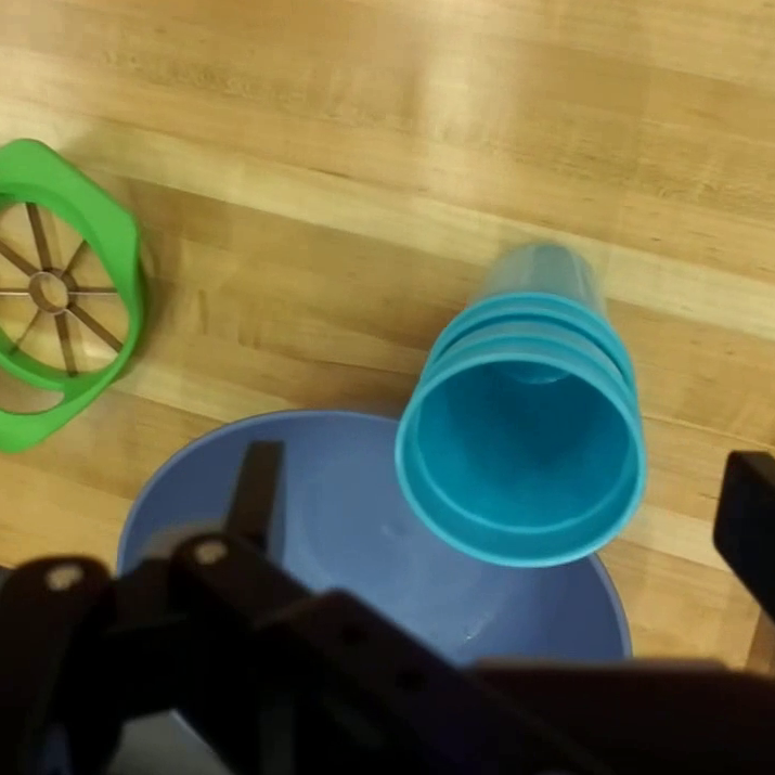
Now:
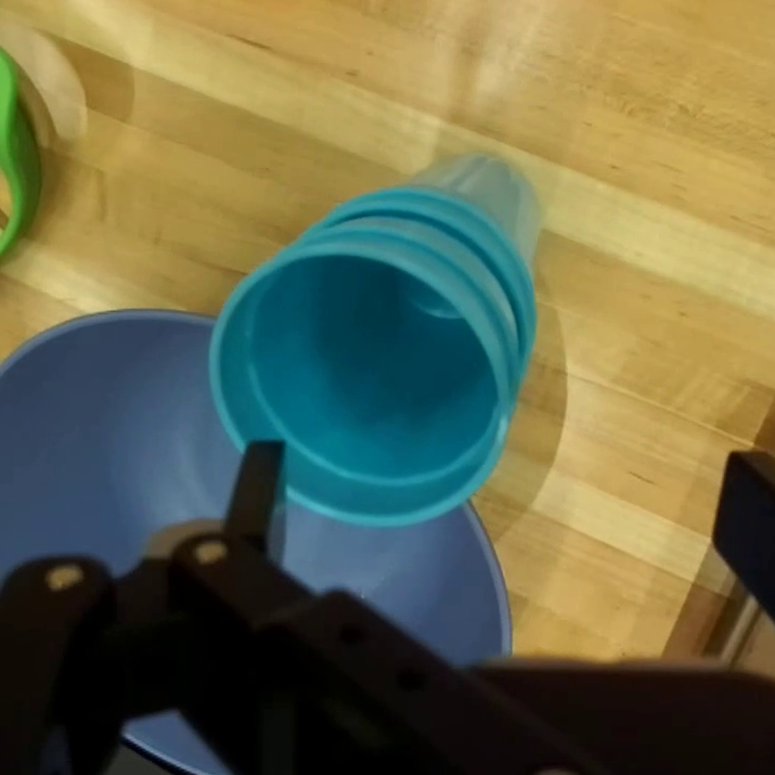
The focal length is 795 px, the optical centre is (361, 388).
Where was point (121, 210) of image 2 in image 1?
[223, 322]
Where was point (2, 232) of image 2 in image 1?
[118, 353]
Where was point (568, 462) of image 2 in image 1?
[643, 491]
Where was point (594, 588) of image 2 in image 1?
[679, 601]
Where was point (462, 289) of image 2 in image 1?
[596, 373]
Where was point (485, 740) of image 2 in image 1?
on the gripper
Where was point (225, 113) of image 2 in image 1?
[313, 232]
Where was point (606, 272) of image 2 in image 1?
[659, 326]
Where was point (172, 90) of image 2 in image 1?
[264, 218]
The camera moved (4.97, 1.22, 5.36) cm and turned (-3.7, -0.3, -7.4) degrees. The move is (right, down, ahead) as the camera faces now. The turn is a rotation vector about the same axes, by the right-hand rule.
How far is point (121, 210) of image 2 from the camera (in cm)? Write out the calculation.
Match in image 1: (223, 322)
Lens distortion: small
Corrected for the turn = (223, 322) rotated by (3.7, 0.3, 7.4) degrees = (239, 253)
Disparity in x = 239 − 121 = 118 px
Pixels from centre = 239 − 361 = -122 px
Depth = (focal length × move right − pixels from centre × move ahead) / disparity = (795 × 4.97 − (-122) × 5.36) / 118 = (3951.15 − (-653.92)) / 118 = 4605.07 / 118 = 39.0 cm
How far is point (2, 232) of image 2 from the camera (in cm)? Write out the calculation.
Match in image 1: (118, 353)
Lens distortion: small
Corrected for the turn = (118, 353) rotated by (3.7, 0.3, 7.4) degrees = (131, 271)
Disparity in x = 131 − 2 = 129 px
Pixels from centre = 131 − 361 = -230 px
Depth = (focal length × move right − pixels from centre × move ahead) / disparity = (795 × 4.97 − (-230) × 5.36) / 129 = (3951.15 − (-1232.8)) / 129 = 5183.95 / 129 = 40.2 cm
